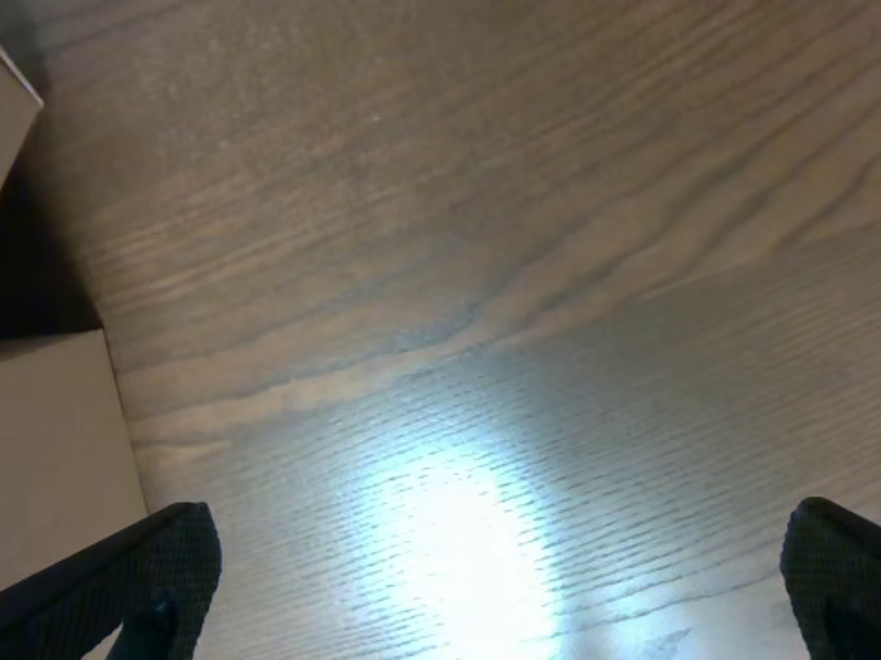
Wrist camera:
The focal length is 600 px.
Q1. How far does the arm still need to advance before the fingertips are even with the small brown cardboard container at pixel x=28, y=479?
Options: 0.026 m | 0.054 m | 0.012 m | 0.115 m
A1. 0.115 m

Q2. Which way should I jog the tool to line it up with the small brown cardboard container at pixel x=28, y=479, left or right?
Options: right | left
A2. left

